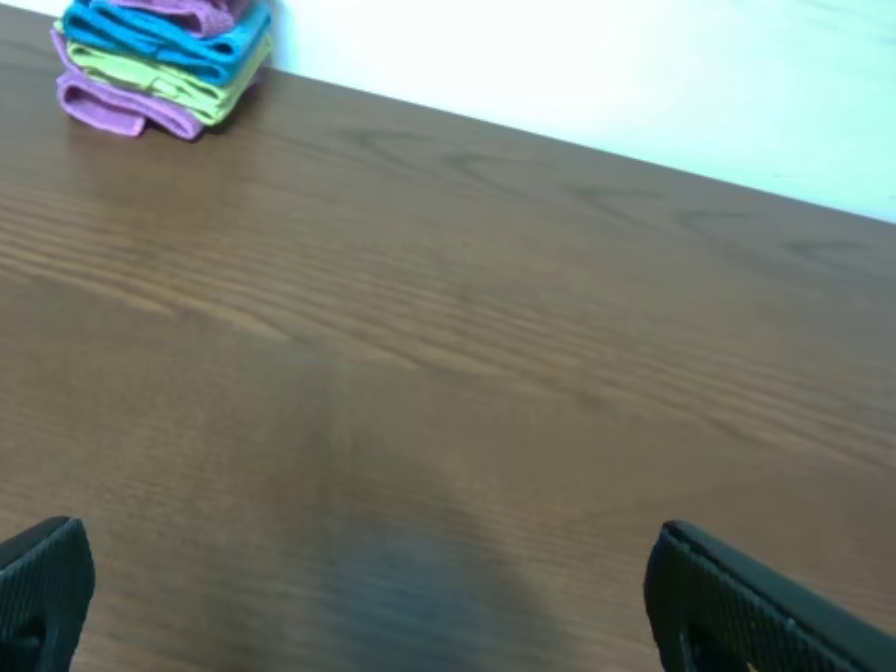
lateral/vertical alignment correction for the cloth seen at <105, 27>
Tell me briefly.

About 173mm to the left and 82mm up.

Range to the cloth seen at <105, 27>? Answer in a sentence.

It's 401mm away.

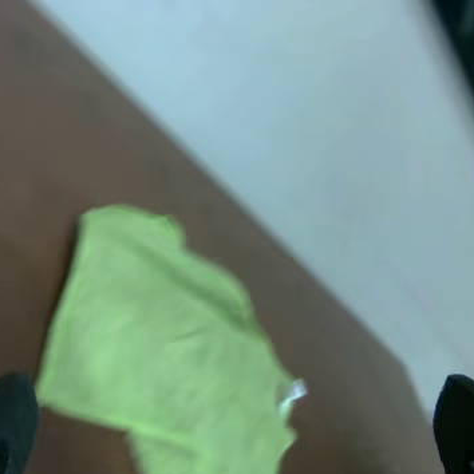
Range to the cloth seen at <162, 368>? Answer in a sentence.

It's 357mm away.

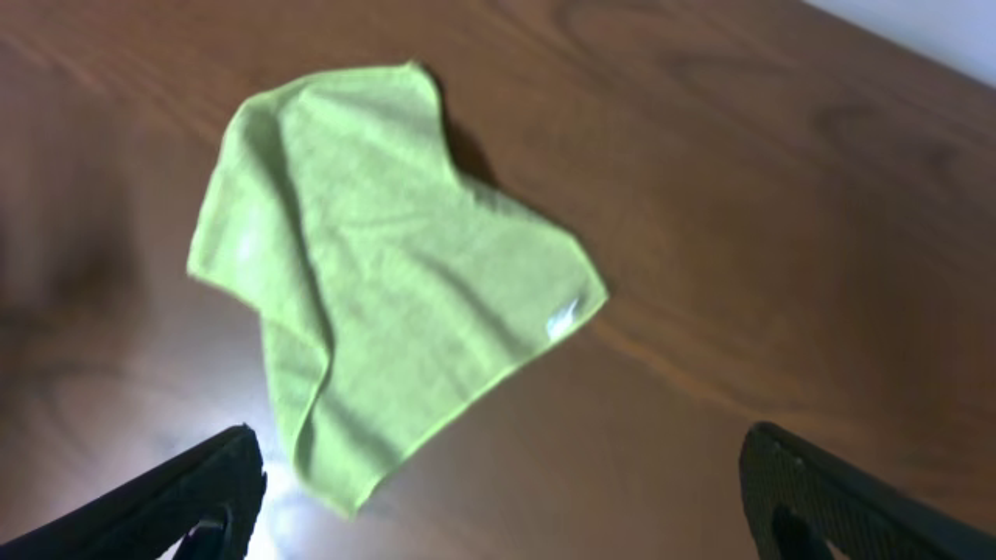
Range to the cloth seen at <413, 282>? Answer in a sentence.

It's 400mm away.

